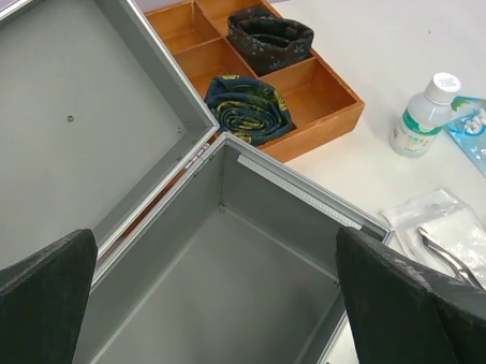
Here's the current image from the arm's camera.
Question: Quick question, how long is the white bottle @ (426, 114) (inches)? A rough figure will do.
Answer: 4 inches.

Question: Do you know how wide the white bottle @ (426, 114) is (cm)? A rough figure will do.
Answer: 4 centimetres.

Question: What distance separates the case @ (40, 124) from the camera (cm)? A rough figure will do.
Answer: 30 centimetres.

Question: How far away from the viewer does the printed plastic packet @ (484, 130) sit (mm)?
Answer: 496 millimetres.

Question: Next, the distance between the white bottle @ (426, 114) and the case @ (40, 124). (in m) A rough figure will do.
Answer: 0.38 metres.

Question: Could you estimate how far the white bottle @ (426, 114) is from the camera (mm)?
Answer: 440 millimetres.

